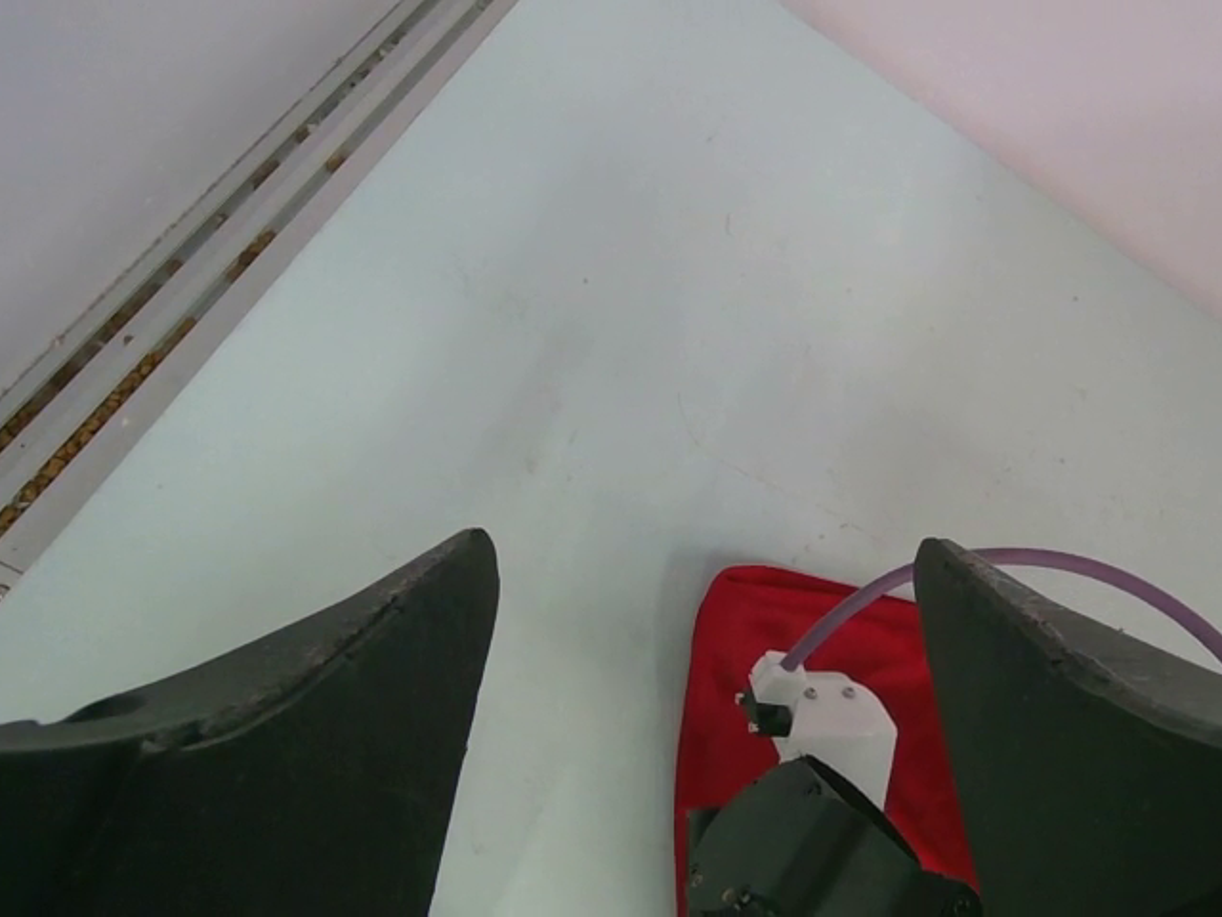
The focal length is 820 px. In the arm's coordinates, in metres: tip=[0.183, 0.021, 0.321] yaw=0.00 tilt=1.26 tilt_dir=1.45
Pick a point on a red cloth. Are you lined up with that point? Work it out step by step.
Red cloth: at (762, 606)
Spot straight below the gripper: (480, 696)
Gap right in the picture ~ 0.160 m
Gap up in the picture ~ 0.057 m
Picture right, in the arm's axes = (cos(yaw), sin(yaw)) = (cos(0.00), sin(0.00)) = (1.000, 0.000)
Picture up, in the arm's axes = (-sin(yaw), cos(yaw)) = (0.000, 1.000)
Move = gap right * picture right + gap up * picture up = 0.160 * (1.000, 0.000) + 0.057 * (0.000, 1.000) = (0.160, 0.057) m
Target = tip + move = (0.183, 0.021) + (0.160, 0.057) = (0.343, 0.078) m
Length of the move = sqrt(0.160**2 + 0.057**2) = 0.170 m
Lined up (within 0.02 m)? 0.170 >= 0.02, so no
